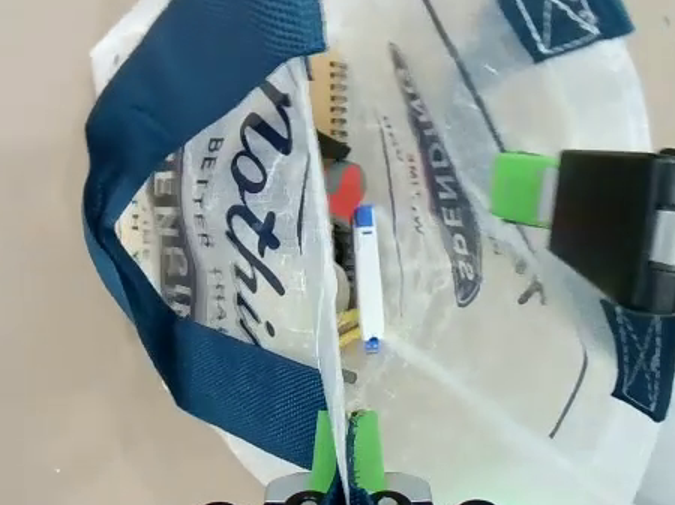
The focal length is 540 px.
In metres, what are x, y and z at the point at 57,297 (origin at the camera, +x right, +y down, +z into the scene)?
(-0.186, 0.028, 0.328)

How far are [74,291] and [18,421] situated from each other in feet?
0.331

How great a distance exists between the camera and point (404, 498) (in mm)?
103

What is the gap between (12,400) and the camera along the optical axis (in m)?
0.315

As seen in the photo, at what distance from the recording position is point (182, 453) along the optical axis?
0.371m

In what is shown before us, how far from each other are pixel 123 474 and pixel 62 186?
0.681ft

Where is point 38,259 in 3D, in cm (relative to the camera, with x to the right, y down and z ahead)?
(-19.6, 0.3, 32.1)

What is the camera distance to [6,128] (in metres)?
0.305

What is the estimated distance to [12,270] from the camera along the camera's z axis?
31.3 centimetres

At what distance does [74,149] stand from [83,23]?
0.289ft

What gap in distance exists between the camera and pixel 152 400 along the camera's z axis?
361 mm

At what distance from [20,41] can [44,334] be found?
0.198 m

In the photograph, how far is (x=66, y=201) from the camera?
328 millimetres

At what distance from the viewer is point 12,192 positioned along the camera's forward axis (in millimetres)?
310
